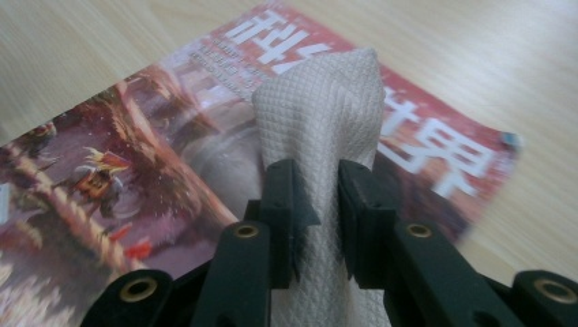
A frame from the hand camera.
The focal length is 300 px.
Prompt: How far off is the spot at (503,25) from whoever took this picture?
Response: Around 0.228 m.

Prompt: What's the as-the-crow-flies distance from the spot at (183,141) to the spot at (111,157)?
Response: Around 0.035 m.

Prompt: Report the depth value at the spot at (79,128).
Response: Around 0.151 m.

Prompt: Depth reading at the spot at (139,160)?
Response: Around 0.144 m.

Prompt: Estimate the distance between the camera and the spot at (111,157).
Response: Around 0.144 m.

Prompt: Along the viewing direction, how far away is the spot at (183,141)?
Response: Around 0.151 m.

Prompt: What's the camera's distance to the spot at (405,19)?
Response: Around 0.224 m.

